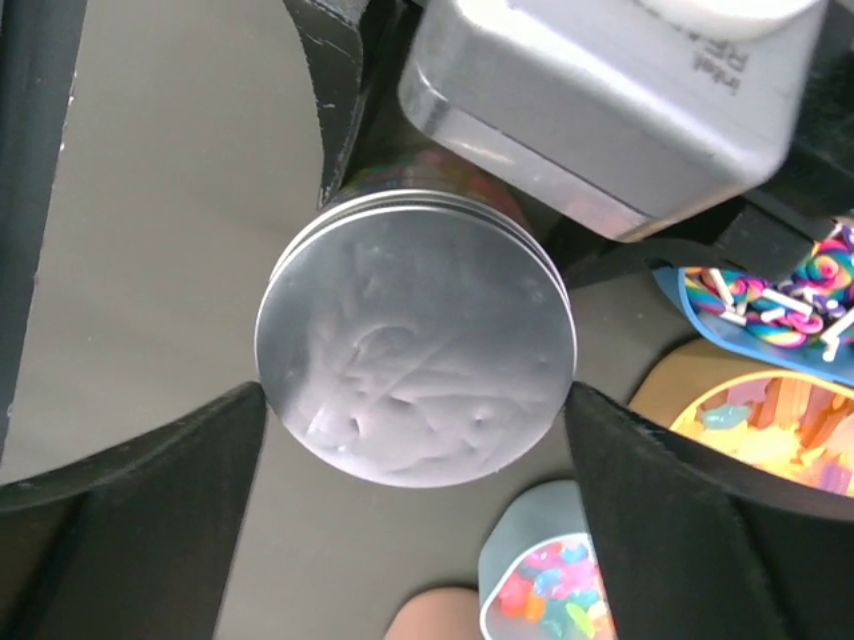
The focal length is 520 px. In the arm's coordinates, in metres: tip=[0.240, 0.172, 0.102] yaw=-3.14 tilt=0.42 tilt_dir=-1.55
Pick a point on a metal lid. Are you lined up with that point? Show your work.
Metal lid: pixel (416, 334)
Going straight down, the gripper lands at: (413, 395)
Offset right in the picture: about 0.000 m
Offset up in the picture: about 0.024 m
Picture right, in the arm's axes = (cos(yaw), sin(yaw)) = (cos(-3.14), sin(-3.14)) = (-1.000, -0.002)
Picture up, in the arm's axes = (-sin(yaw), cos(yaw)) = (0.002, -1.000)
Move = offset right * picture right + offset up * picture up = 0.000 * (-1.000, -0.002) + 0.024 * (0.002, -1.000) = (0.000, -0.024) m
New position = tip + move = (0.240, 0.172) + (0.000, -0.024) = (0.240, 0.148) m
Distance to move = sqrt(0.000^2 + (-0.024)^2) = 0.024 m
Lined up (within 0.02 m)? 0.024 >= 0.02, so no
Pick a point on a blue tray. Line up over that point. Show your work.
Blue tray: pixel (715, 330)
Going straight down, the gripper lands at: (413, 395)
Offset right in the picture: about 0.114 m
Offset up in the picture: about -0.004 m
Picture right, in the arm's axes = (cos(yaw), sin(yaw)) = (cos(-3.14), sin(-3.14)) = (-1.000, -0.002)
Picture up, in the arm's axes = (-sin(yaw), cos(yaw)) = (0.002, -1.000)
Move = offset right * picture right + offset up * picture up = 0.114 * (-1.000, -0.002) + (-0.004) * (0.002, -1.000) = (-0.114, 0.004) m
New position = tip + move = (0.240, 0.172) + (-0.114, 0.004) = (0.126, 0.176) m
Distance to move = sqrt((-0.114)^2 + 0.004^2) = 0.114 m
Lined up before moving (within 0.02 m)? 0.114 >= 0.02, so no
